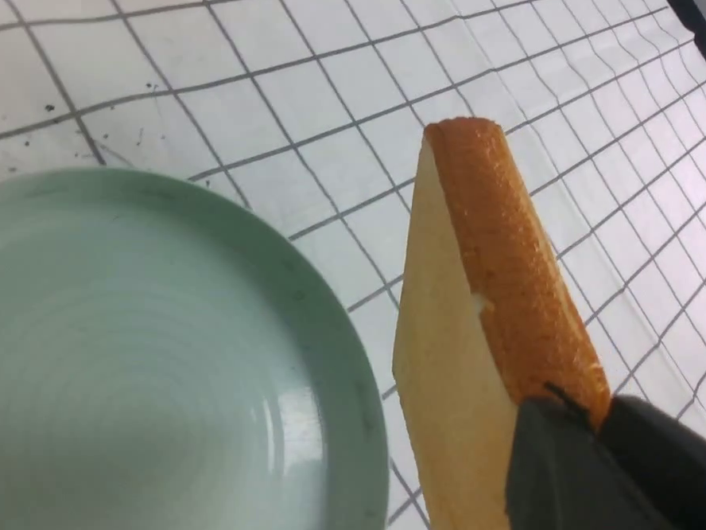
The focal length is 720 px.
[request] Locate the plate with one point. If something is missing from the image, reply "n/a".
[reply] x=91, y=354
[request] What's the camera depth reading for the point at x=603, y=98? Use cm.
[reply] 62.2 cm
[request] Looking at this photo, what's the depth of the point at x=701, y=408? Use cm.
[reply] 51.0 cm
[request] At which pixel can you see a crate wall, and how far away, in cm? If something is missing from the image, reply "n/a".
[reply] n/a
